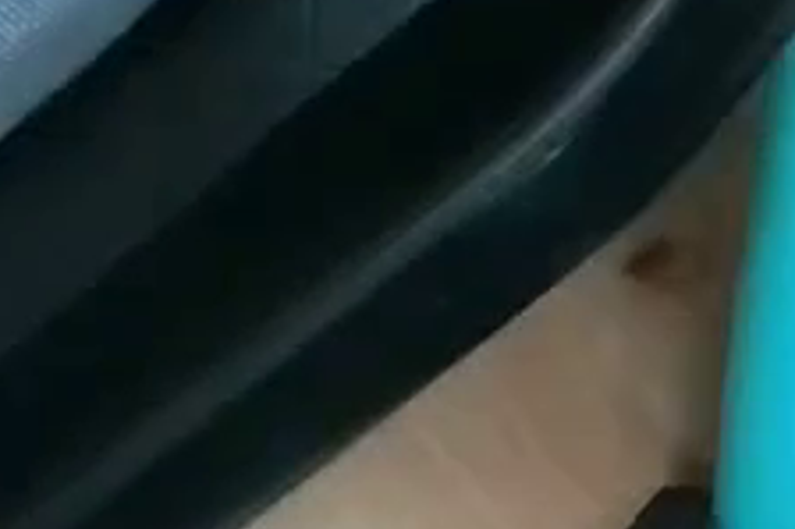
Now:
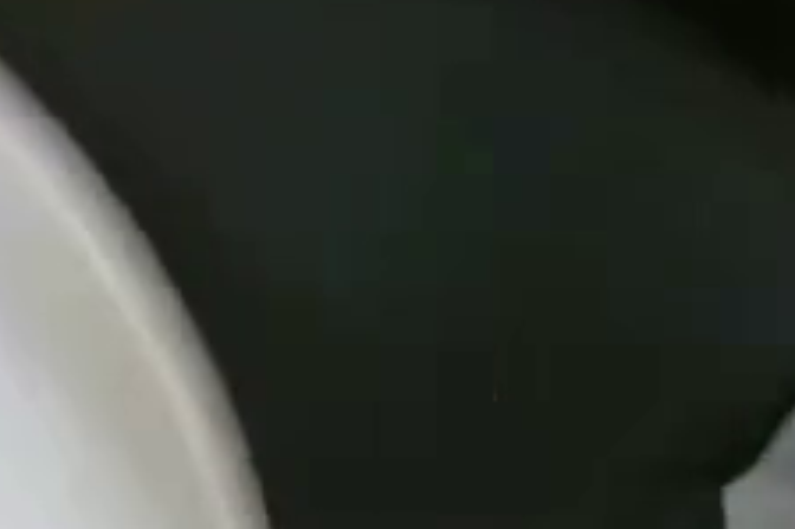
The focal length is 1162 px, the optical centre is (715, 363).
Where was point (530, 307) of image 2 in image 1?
out of view
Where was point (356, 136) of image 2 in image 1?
out of view
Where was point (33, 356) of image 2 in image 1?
out of view
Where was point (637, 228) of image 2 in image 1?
out of view
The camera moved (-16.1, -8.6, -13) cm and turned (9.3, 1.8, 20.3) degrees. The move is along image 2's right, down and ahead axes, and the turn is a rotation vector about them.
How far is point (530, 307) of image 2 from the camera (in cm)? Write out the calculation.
Same point in image 1: out of view, so can't triangulate
Depth ~ 19.5 cm
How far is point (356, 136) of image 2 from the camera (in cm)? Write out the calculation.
Same point in image 1: out of view, so can't triangulate
Depth ~ 18.7 cm
